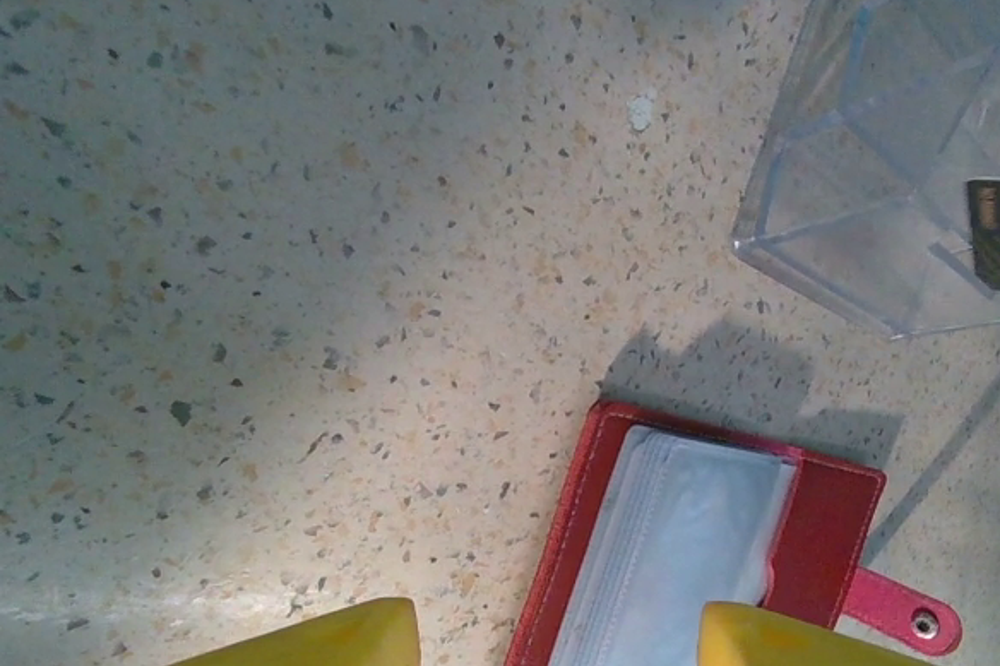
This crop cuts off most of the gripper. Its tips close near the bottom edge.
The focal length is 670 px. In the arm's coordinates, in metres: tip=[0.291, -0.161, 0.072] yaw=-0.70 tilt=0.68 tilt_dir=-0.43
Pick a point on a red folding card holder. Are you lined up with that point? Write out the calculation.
Red folding card holder: pixel (819, 581)
Going straight down, the gripper lands at: (377, 485)
Error right in the picture ≈ 0.166 m
Error up in the picture ≈ -0.084 m
Picture right, in the arm's axes = (cos(yaw), sin(yaw)) = (cos(-0.70), sin(-0.70)) = (0.765, -0.644)
Picture up, in the arm's axes = (-sin(yaw), cos(yaw)) = (0.644, 0.765)
Move = error right * picture right + error up * picture up = 0.166 * (0.765, -0.644) + (-0.084) * (0.644, 0.765) = (0.073, -0.171) m
Target = tip + move = (0.291, -0.161) + (0.073, -0.171) = (0.364, -0.332) m
Distance to move = sqrt(0.073^2 + (-0.171)^2) = 0.186 m
Lined up (within 0.02 m)? 0.186 >= 0.02, so no
